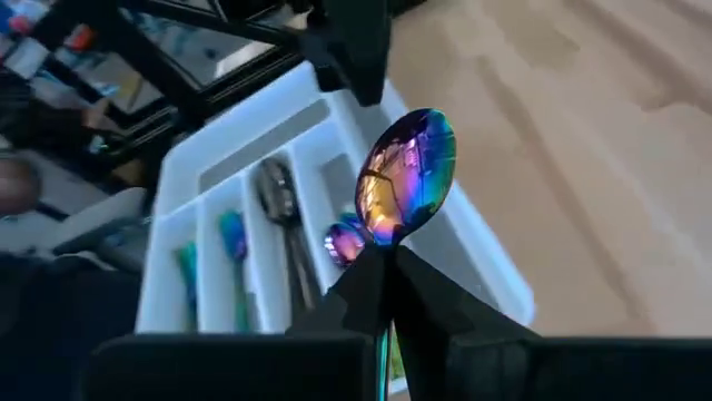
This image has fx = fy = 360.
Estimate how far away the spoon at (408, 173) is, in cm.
10.3
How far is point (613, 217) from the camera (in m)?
0.243
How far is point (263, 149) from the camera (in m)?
0.459
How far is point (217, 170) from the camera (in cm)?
45.0
